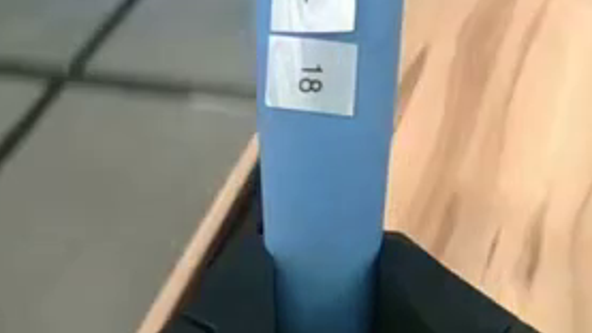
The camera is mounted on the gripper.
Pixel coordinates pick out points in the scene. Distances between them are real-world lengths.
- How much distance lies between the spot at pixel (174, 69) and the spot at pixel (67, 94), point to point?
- 35 cm.
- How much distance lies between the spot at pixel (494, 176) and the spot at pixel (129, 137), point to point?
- 161 cm.
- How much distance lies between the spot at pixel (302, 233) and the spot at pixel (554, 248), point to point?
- 30 cm.
